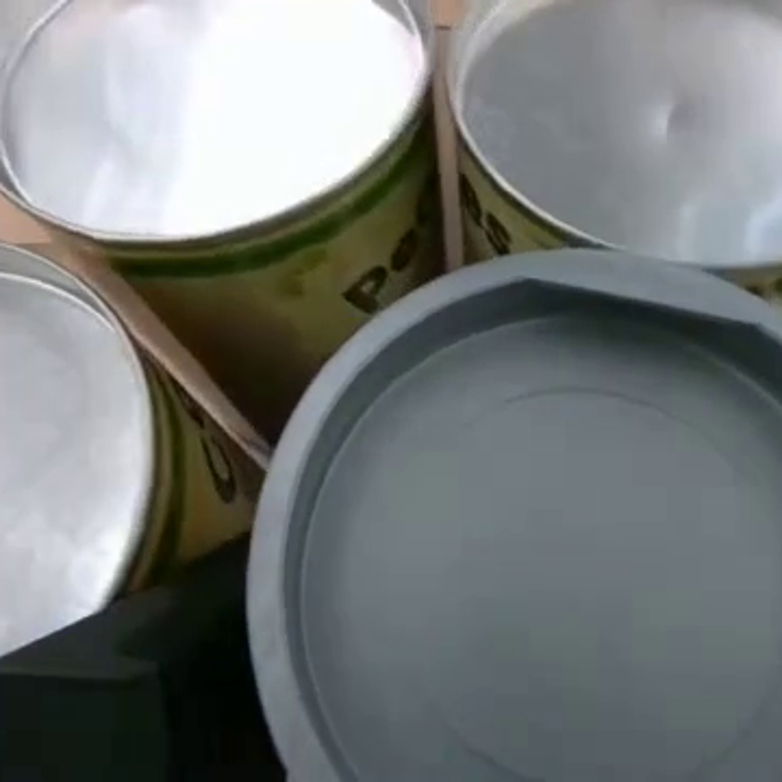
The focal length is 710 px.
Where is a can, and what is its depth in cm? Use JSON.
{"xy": [181, 129], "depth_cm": 9.6}
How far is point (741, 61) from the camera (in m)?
0.10
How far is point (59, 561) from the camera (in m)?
0.07
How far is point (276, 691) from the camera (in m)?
0.06
